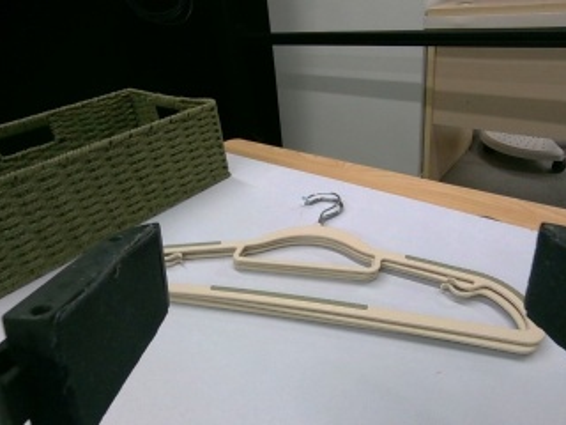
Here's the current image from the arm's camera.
[INFO] distance from camera to the spot at (550, 94) (cm): 119
[INFO] the spot at (75, 252) distance to camera (cm): 48
[INFO] farther from camera (the spot at (257, 190) vs the spot at (439, 208)): spot at (257, 190)
[INFO] the spot at (522, 77) or the spot at (174, 192) nearer camera: spot at (174, 192)
